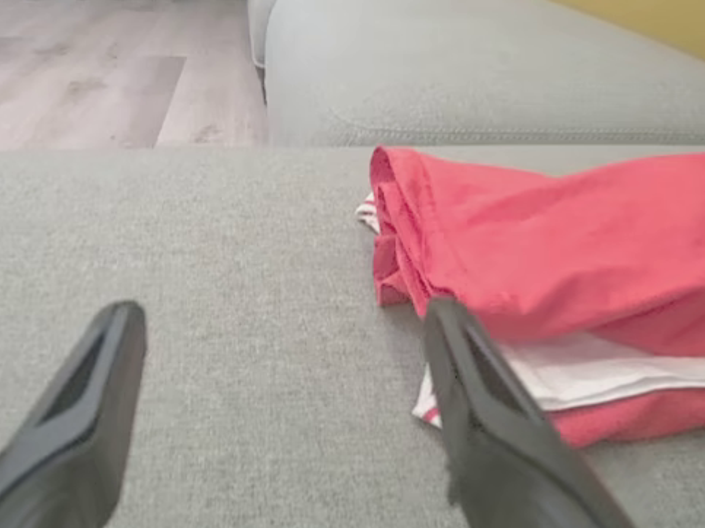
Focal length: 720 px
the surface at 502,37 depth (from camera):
92 centimeters.
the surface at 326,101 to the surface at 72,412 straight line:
71 centimeters.
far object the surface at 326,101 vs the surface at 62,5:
The surface at 62,5.
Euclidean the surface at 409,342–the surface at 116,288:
13 centimeters.
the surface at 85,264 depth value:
31 centimeters.
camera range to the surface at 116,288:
30 centimeters.
